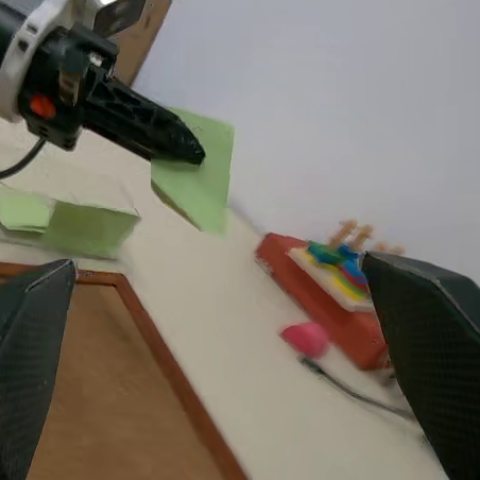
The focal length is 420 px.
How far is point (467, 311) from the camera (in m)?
0.07
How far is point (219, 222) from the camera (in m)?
0.24
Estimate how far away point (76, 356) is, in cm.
28.5
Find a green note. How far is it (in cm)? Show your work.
Location: (195, 190)
Opposite edges: (151, 167), (229, 174)
Span in pixels = sqrt((229 - 151)^2 + (174 - 167)^2) = 78 px
True span ≈ 4.6 cm
Distance = focal length * true span / span in pixels = 420 * 4.6 / 78 = 24.8 cm
